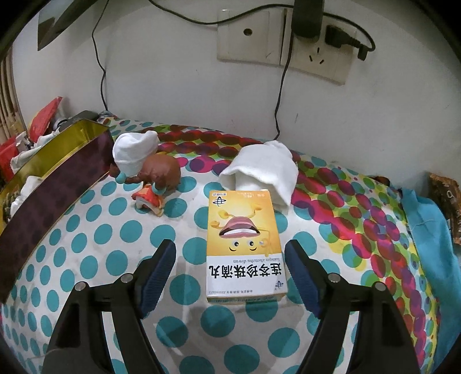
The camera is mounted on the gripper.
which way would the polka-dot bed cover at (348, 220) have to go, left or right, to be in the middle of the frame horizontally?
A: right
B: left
B

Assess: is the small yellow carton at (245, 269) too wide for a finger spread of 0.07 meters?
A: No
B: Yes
A

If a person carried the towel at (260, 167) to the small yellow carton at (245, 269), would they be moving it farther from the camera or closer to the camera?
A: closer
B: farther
A

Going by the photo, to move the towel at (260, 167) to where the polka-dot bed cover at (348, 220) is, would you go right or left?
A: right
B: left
A

